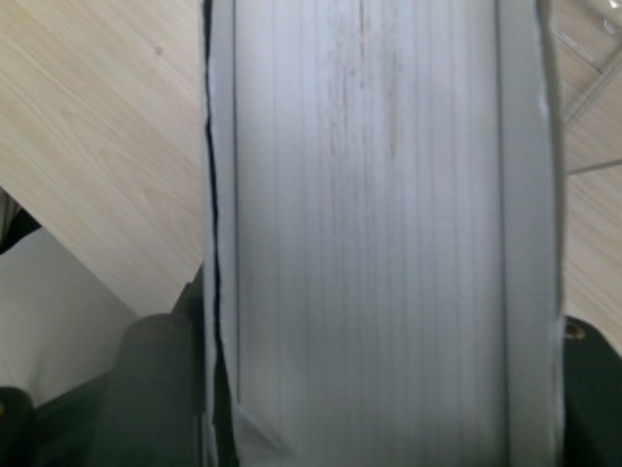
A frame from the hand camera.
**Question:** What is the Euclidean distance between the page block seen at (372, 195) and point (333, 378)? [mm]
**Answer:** About 29 millimetres

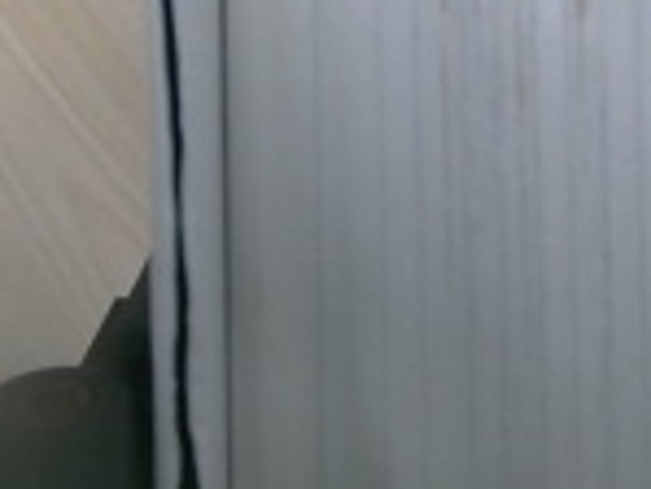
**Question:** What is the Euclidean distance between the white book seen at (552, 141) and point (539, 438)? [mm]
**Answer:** About 20 millimetres

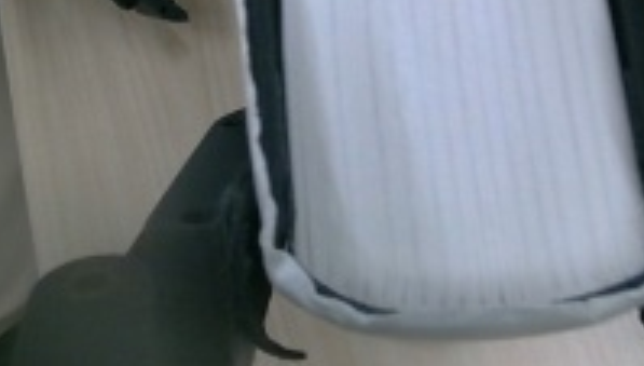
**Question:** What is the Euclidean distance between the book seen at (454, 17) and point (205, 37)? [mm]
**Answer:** About 229 millimetres

